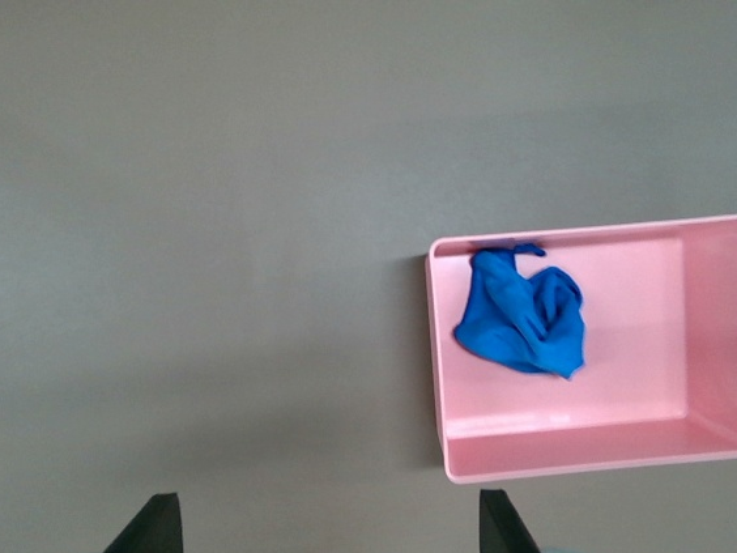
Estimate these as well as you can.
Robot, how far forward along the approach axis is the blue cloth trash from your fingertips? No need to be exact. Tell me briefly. The blue cloth trash: 36 cm.
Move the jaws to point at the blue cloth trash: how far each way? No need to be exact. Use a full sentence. Move 18 cm to the right and 2 cm up to align with the blue cloth trash.
